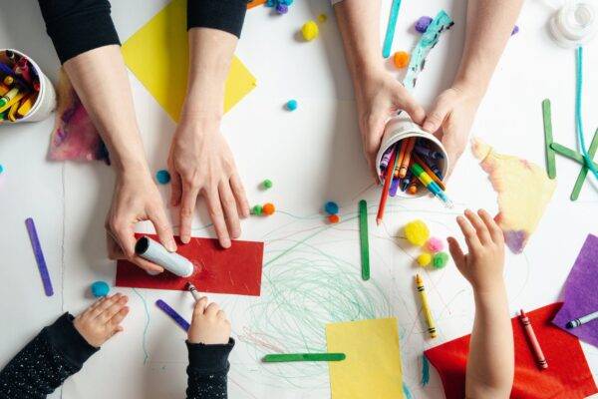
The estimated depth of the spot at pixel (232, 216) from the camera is 1081 millimetres.
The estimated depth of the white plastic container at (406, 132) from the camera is 971 millimetres.
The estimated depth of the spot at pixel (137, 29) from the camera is 1127 millimetres.
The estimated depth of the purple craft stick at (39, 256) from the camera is 1089 millimetres.
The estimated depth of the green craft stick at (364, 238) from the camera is 1091 millimetres.
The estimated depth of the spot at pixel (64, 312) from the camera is 1080 millimetres.
